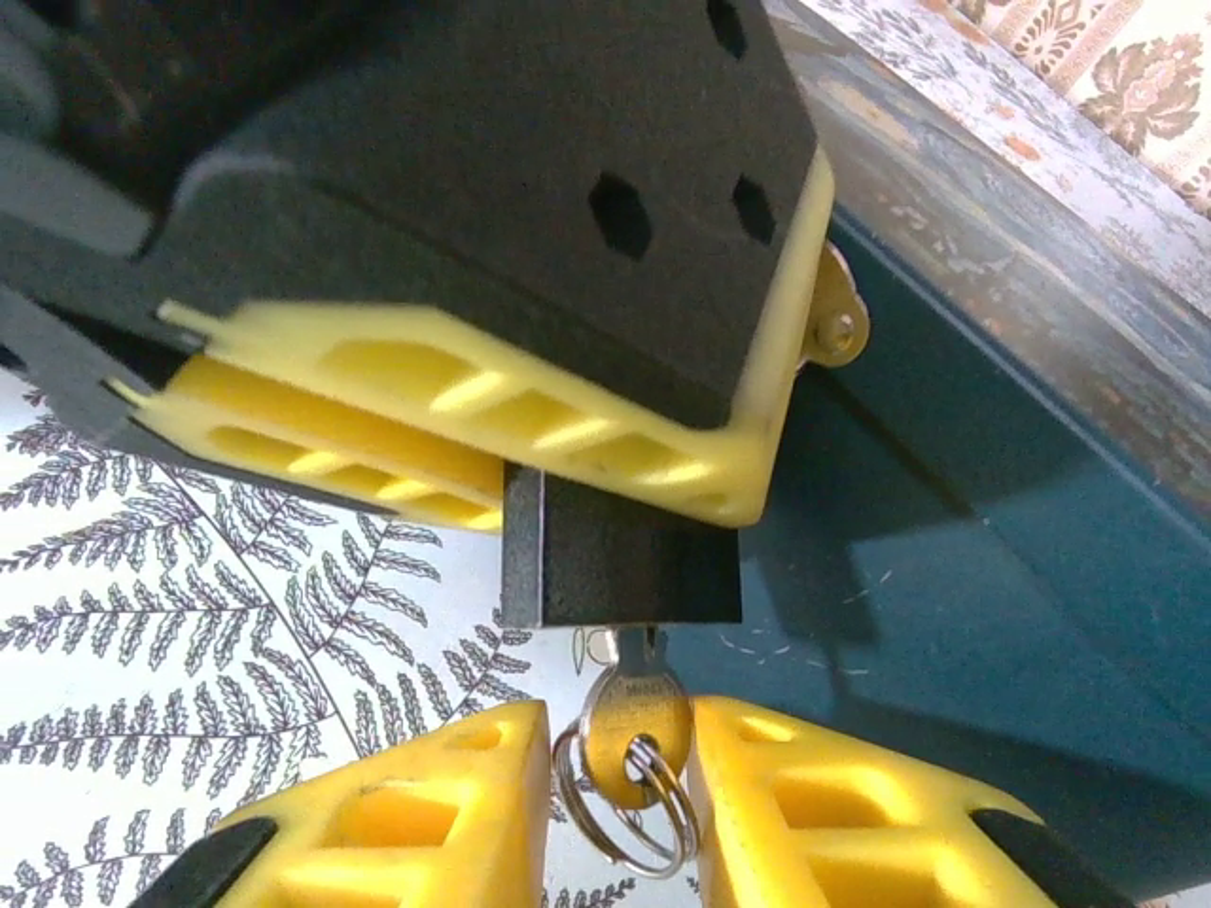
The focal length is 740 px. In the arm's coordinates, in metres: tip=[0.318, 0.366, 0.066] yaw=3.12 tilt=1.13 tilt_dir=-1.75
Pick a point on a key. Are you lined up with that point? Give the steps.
Key: pixel (634, 729)
Where the gripper would land if it went straight down: (620, 734)
Offset right in the image ~ -0.001 m
Offset up in the image ~ -0.001 m
Image right, in the arm's axes = (cos(yaw), sin(yaw)) = (cos(3.12), sin(3.12)) = (-1.000, 0.022)
Image up, in the arm's axes = (-sin(yaw), cos(yaw)) = (-0.022, -1.000)
Move = offset right * image right + offset up * image up = -0.001 * (-1.000, 0.022) + (-0.001) * (-0.022, -1.000) = (0.001, 0.001) m
New position = tip + move = (0.318, 0.366) + (0.001, 0.001) = (0.319, 0.367) m
Length of the move = sqrt(0.001**2 + 0.001**2) = 0.001 m
Lined up (within 0.02 m)? 0.001 < 0.02, so yes
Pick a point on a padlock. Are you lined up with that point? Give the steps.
Padlock: pixel (615, 558)
Where the gripper would land if it went straight down: (620, 734)
Offset right in the image ~ -0.009 m
Offset up in the image ~ 0.009 m
Image right, in the arm's axes = (cos(yaw), sin(yaw)) = (cos(3.12), sin(3.12)) = (-1.000, 0.022)
Image up, in the arm's axes = (-sin(yaw), cos(yaw)) = (-0.022, -1.000)
Move = offset right * image right + offset up * image up = -0.009 * (-1.000, 0.022) + 0.009 * (-0.022, -1.000) = (0.009, -0.009) m
New position = tip + move = (0.318, 0.366) + (0.009, -0.009) = (0.327, 0.357) m
Length of the move = sqrt(0.009**2 + (-0.009)**2) = 0.013 m
Lined up (within 0.02 m)? 0.013 < 0.02, so yes
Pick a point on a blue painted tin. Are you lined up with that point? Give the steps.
Blue painted tin: pixel (984, 568)
Where the gripper would land if it went straight down: (620, 734)
Offset right in the image ~ 0.040 m
Offset up in the image ~ 0.016 m
Image right, in the arm's axes = (cos(yaw), sin(yaw)) = (cos(3.12), sin(3.12)) = (-1.000, 0.022)
Image up, in the arm's axes = (-sin(yaw), cos(yaw)) = (-0.022, -1.000)
Move = offset right * image right + offset up * image up = 0.040 * (-1.000, 0.022) + 0.016 * (-0.022, -1.000) = (-0.040, -0.015) m
New position = tip + move = (0.318, 0.366) + (-0.040, -0.015) = (0.278, 0.351) m
Length of the move = sqrt((-0.040)**2 + (-0.015)**2) = 0.043 m
Lined up (within 0.02 m)? 0.043 >= 0.02, so no
